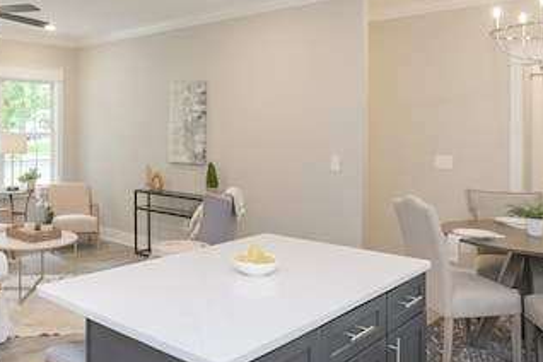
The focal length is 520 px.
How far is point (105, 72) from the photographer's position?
6786 mm

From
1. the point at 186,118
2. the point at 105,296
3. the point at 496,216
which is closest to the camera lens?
the point at 105,296

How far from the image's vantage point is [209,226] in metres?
4.67

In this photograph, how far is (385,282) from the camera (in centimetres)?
223

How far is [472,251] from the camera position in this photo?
5.52m

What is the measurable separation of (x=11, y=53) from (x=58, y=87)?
854 mm

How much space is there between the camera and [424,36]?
18.2 ft

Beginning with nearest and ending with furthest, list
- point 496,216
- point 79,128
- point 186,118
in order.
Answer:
point 496,216 → point 186,118 → point 79,128

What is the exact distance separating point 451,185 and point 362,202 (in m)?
1.23

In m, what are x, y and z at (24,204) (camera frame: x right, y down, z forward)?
(-3.25, 0.33, 6.49)

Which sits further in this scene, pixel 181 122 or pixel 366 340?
pixel 181 122

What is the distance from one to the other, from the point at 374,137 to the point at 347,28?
1.57 meters

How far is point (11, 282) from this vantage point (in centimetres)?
483

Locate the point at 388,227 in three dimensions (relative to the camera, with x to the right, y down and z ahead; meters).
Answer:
(1.16, 0.46, 5.91)

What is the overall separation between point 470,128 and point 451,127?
0.55 ft

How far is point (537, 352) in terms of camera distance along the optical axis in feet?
12.5

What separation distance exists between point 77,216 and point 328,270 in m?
4.39

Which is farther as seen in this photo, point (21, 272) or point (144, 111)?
point (144, 111)

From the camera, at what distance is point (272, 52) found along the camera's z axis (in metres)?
5.22

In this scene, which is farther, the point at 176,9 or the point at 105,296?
the point at 176,9

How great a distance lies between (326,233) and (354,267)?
2.57m

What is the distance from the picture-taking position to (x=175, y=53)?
600 cm

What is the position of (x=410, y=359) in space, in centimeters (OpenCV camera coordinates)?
(55, 73, 247)
